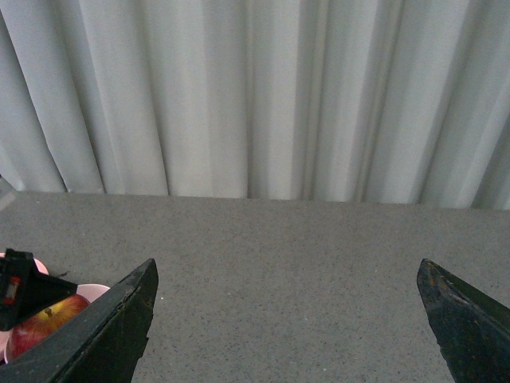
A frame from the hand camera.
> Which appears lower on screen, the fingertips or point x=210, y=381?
point x=210, y=381
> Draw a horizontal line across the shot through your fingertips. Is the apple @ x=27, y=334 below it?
yes
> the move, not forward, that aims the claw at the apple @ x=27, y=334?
23.5 centimeters to the left / 20.7 centimeters down
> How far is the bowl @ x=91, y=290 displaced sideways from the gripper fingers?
22.6 centimeters to the left
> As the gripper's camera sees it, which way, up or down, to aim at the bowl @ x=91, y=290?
down
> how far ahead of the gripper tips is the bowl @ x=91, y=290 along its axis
around 22.2 centimeters
